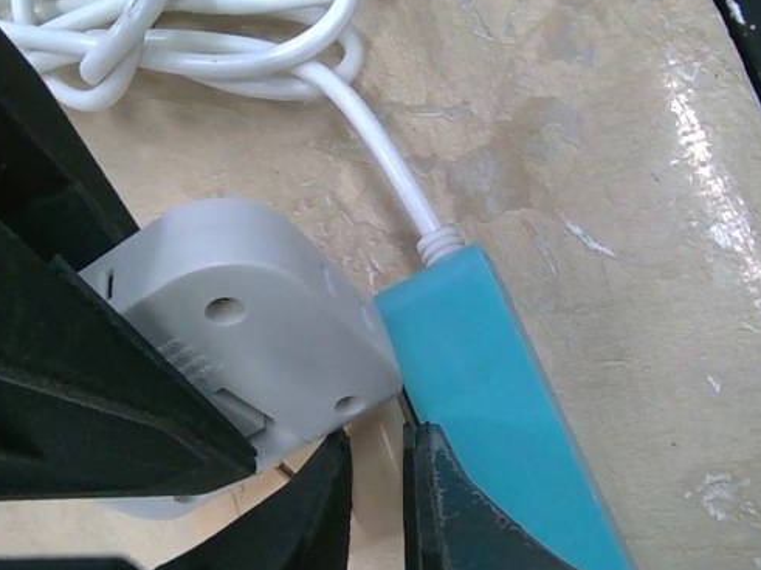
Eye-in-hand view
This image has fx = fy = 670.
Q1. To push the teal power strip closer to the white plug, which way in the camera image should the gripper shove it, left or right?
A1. Left

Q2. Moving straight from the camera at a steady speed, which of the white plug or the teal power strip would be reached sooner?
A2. The white plug

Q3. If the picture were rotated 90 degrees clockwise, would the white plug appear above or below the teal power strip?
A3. Above

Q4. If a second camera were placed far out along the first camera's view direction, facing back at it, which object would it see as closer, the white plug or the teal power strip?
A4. The teal power strip

